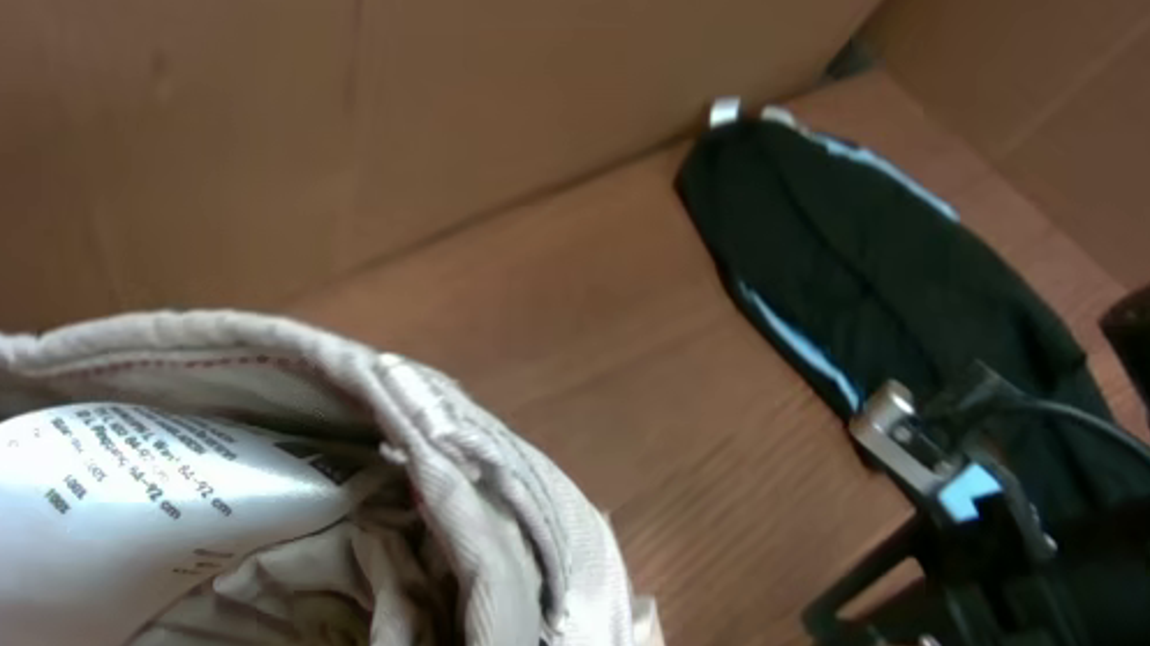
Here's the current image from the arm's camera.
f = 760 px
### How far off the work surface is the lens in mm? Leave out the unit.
470

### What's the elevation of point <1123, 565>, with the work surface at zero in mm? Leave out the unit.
257

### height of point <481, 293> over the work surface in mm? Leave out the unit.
0

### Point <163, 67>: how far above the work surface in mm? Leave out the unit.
232

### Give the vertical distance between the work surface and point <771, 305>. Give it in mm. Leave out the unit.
16

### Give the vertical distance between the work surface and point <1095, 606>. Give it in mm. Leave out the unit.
246

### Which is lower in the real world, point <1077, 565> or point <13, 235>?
point <13, 235>

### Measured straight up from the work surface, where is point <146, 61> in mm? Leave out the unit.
238

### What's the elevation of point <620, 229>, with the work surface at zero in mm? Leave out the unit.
0

